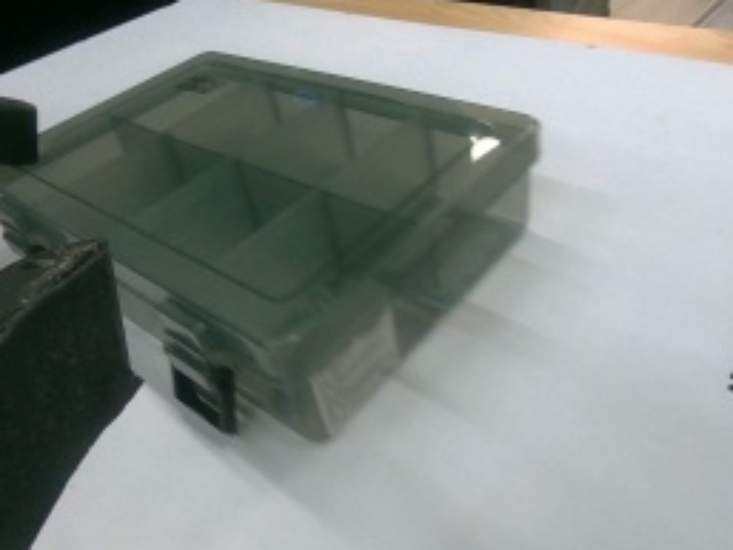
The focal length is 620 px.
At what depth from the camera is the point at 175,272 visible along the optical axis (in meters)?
0.19

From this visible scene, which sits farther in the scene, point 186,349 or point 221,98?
point 221,98

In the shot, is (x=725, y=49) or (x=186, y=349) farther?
(x=725, y=49)

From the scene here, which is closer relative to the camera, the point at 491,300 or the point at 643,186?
the point at 491,300

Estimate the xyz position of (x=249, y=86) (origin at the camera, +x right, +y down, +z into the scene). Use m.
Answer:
(-0.056, -0.090, 0.299)

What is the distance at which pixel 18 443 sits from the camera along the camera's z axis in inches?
2.69

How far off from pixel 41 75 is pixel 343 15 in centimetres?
24.5

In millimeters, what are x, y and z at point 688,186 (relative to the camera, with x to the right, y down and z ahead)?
(135, -37, 253)

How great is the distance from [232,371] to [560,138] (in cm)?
20.1

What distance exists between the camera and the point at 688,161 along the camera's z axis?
10.52 inches

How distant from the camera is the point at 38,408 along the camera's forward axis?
72 mm

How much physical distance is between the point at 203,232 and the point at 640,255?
157 millimetres

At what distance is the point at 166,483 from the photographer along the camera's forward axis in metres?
0.18

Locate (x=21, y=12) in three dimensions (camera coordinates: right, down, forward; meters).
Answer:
(-0.417, -0.317, 0.755)

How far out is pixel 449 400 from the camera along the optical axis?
0.629 feet

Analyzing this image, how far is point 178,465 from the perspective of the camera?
189 millimetres

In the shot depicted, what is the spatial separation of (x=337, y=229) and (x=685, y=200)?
0.15 metres

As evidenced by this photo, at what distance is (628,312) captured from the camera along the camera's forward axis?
0.21m

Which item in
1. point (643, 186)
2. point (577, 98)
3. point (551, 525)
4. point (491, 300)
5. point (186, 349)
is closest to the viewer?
point (551, 525)

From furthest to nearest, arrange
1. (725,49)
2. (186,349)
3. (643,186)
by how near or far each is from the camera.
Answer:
(725,49), (643,186), (186,349)

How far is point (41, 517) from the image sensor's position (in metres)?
0.07

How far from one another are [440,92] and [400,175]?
0.537 feet

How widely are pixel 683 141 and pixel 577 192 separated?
63mm
